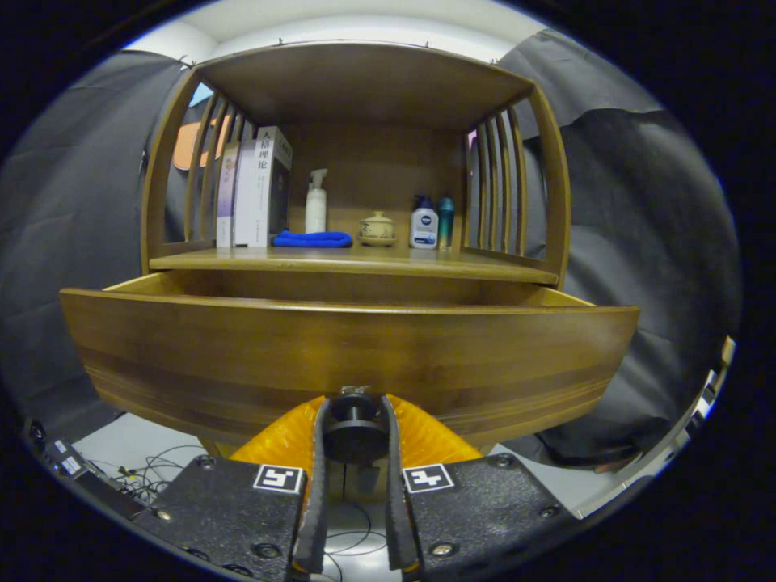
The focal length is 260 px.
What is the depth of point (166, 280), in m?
0.258
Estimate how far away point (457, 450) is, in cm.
7.6
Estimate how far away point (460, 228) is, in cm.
58.7
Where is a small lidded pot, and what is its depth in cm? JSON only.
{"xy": [377, 229], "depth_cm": 51.4}
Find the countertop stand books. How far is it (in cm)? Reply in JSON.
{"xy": [255, 194], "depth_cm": 40.4}
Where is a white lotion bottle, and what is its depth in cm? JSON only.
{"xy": [424, 226], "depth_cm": 55.7}
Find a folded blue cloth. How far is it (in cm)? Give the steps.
Location: (312, 239)
Opposite edges: (275, 238), (352, 240)
Size in pixels = √((352 - 275)² + (240 - 238)²) = 77 px
Real size ≈ 14.0 cm
Depth = focal length × real size / size in pixels = 260 × 14.0 / 77 = 47.3 cm
